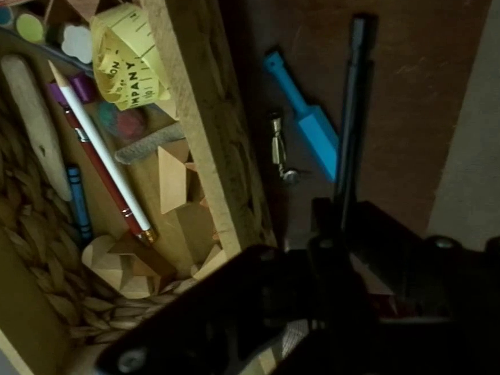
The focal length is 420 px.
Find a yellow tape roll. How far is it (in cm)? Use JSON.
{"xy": [131, 80], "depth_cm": 27.0}
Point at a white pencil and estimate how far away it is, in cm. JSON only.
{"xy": [68, 91], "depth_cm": 30.1}
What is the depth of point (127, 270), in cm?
38.7
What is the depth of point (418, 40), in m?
0.301
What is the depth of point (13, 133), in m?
0.332
